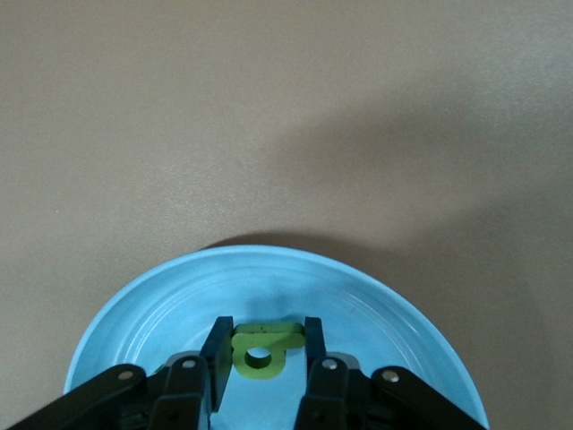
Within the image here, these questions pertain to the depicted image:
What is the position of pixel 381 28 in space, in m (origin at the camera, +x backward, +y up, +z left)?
(-0.152, 0.084, -0.041)

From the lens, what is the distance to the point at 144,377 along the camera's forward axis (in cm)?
11.1

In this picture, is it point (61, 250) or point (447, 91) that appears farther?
point (61, 250)

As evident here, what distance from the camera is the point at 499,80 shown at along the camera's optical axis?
0.488 ft

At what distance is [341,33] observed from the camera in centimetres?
15.5

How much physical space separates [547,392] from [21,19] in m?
0.315

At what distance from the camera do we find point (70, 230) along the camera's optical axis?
0.186 m

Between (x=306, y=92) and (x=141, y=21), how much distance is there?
0.288 ft

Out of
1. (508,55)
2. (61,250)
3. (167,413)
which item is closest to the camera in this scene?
(167,413)

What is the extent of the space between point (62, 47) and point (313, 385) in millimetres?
195

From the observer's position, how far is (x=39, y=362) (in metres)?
0.200

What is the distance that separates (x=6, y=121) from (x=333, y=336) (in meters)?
0.204

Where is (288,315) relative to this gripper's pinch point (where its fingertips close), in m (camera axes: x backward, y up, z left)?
(-0.007, 0.014, -0.010)

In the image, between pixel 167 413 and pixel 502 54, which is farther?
pixel 502 54

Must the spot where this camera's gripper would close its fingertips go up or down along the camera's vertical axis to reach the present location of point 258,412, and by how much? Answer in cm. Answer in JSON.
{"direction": "down", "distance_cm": 3.9}

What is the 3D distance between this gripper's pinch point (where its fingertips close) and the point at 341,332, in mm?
37

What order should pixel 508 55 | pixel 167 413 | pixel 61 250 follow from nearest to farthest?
1. pixel 167 413
2. pixel 508 55
3. pixel 61 250

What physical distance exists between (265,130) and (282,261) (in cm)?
6.2

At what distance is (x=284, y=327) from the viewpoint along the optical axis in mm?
152

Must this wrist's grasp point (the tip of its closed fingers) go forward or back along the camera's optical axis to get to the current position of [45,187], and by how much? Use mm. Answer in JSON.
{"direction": "forward", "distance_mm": 20}

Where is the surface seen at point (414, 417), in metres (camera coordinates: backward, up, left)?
(-0.092, -0.053, -0.033)

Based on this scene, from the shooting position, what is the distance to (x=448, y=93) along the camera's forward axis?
0.499 feet

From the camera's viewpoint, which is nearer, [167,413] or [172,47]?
[167,413]

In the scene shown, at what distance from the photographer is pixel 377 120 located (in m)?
0.158

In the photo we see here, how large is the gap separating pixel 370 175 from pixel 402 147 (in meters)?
0.019

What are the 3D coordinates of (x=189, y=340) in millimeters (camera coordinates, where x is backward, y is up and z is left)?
(-180, -63, 52)

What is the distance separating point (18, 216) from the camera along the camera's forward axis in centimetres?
18.9
